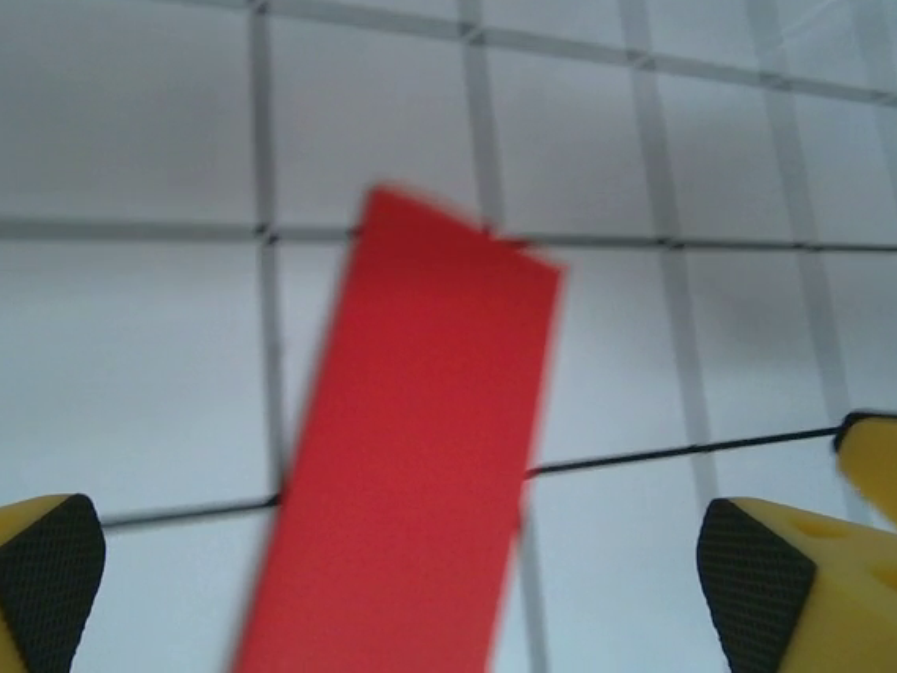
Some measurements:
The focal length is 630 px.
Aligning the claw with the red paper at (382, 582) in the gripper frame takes 0.01 m left and 0.13 m down.
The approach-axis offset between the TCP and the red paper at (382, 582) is 0.09 m.
